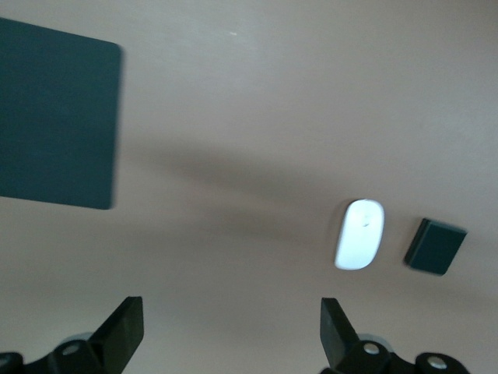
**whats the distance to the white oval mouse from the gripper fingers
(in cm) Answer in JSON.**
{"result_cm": 32.2}

